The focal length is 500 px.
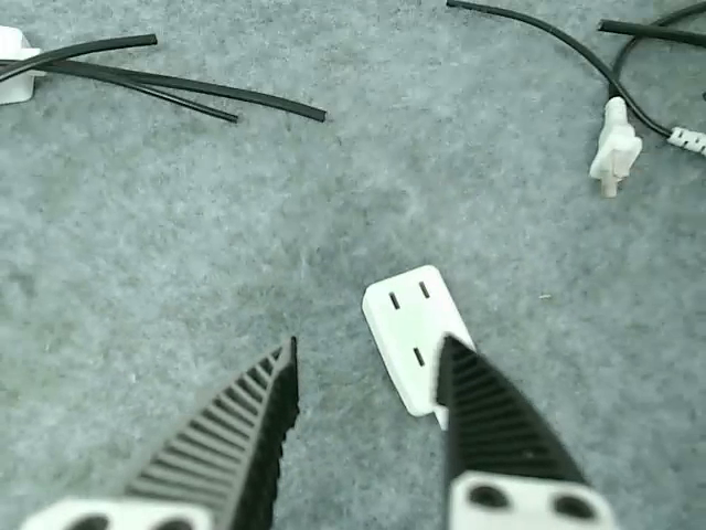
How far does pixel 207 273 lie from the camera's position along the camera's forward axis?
0.199 meters

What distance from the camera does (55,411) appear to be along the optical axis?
0.186m

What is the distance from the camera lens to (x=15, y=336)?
0.189 m

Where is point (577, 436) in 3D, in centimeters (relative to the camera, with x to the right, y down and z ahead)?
(9.4, 7.0, 20.1)

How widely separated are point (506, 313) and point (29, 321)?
18.7 cm

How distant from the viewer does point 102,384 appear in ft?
0.621

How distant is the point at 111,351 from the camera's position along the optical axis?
0.192m

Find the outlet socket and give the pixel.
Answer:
[410, 331]

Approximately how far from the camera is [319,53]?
221 millimetres

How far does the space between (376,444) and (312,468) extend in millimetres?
26

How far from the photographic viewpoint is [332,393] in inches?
7.70

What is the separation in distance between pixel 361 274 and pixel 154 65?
124 millimetres

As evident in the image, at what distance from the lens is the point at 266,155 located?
0.208m

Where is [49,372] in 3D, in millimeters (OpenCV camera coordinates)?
(-110, 42, 188)

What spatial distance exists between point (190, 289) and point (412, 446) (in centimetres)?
10.6
